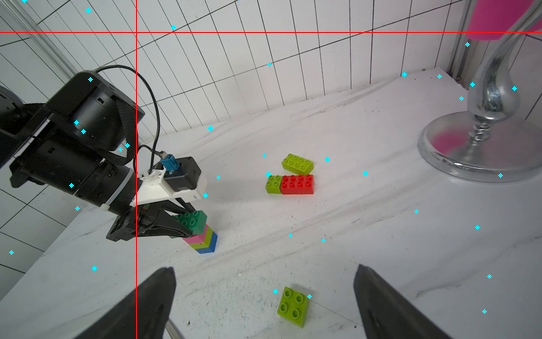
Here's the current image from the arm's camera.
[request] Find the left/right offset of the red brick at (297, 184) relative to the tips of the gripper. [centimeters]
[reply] right 6.4 centimetres
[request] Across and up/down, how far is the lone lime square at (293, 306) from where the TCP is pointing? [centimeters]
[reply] right 3.7 centimetres, then down 16.9 centimetres
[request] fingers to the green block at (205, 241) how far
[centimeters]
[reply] around 27.4 centimetres
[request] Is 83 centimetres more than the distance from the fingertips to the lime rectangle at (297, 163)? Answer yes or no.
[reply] yes
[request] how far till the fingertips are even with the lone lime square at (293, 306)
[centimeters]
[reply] around 8.3 centimetres
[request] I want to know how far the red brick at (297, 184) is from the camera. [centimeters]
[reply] around 37.1 centimetres
